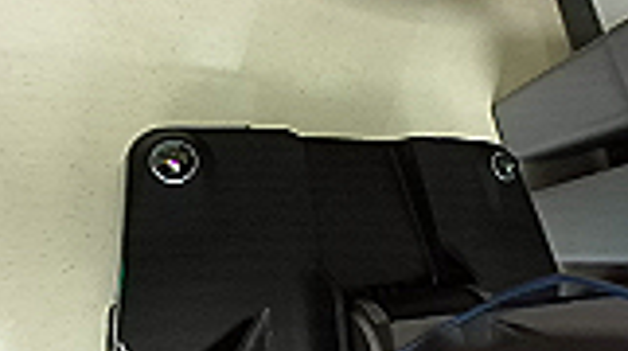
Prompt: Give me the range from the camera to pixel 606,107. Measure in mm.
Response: 801

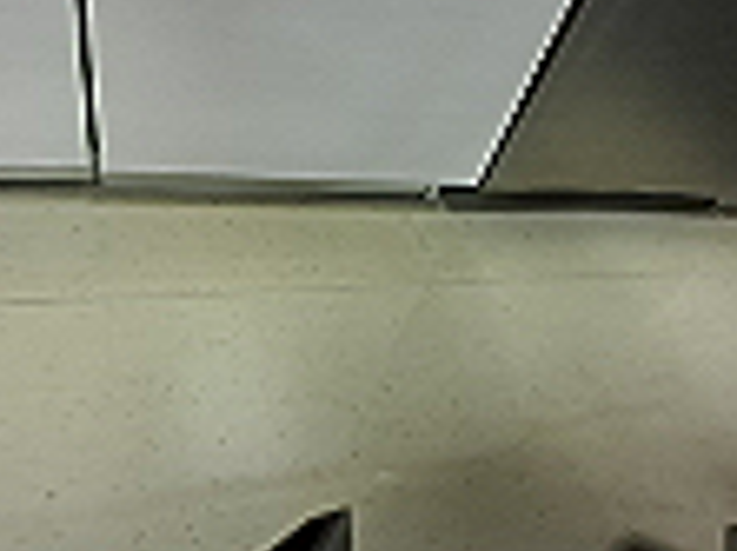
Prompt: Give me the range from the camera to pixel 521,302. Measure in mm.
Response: 870

